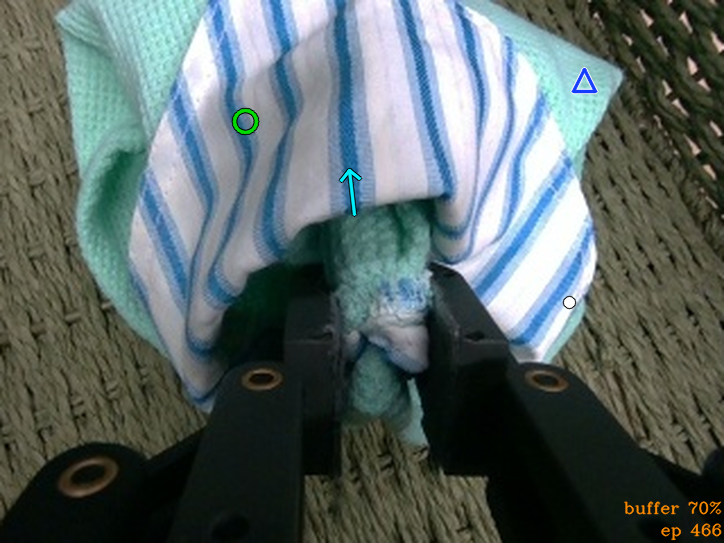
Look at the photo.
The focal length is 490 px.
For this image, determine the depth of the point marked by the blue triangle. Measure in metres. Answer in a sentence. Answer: The point marked by the blue triangle sits about 0.110 m away.
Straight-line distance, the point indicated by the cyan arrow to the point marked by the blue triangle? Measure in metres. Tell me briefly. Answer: Around 0.068 m.
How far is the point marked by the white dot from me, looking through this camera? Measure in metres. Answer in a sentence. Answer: I'd estimate 0.103 m.
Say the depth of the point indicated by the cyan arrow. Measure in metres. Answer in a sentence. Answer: The point indicated by the cyan arrow sits about 0.074 m away.
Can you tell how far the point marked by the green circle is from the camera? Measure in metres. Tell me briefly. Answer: Around 0.085 m.
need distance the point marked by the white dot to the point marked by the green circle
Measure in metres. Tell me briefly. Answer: Somewhere around 0.073 m.
